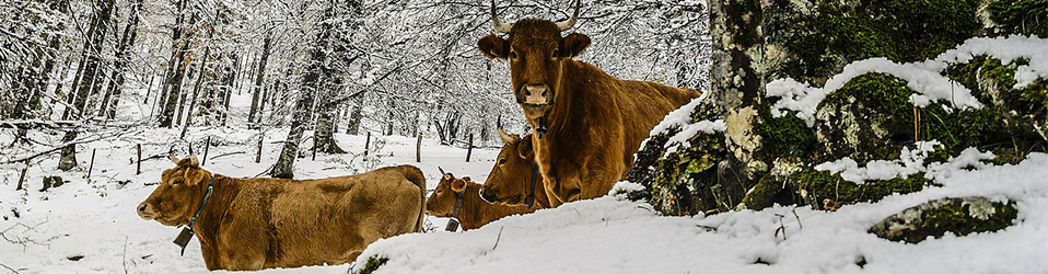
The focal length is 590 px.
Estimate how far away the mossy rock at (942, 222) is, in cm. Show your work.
Endpoints: (867, 231), (1017, 208)
Actual size ≈ 38.8 cm
Size in pixels = sqrt((1017 - 867)^2 + (231 - 208)^2) = 152 px
Distance = focal length * actual size / size in pixels = 590 * 38.8 / 152 = 150.6 cm
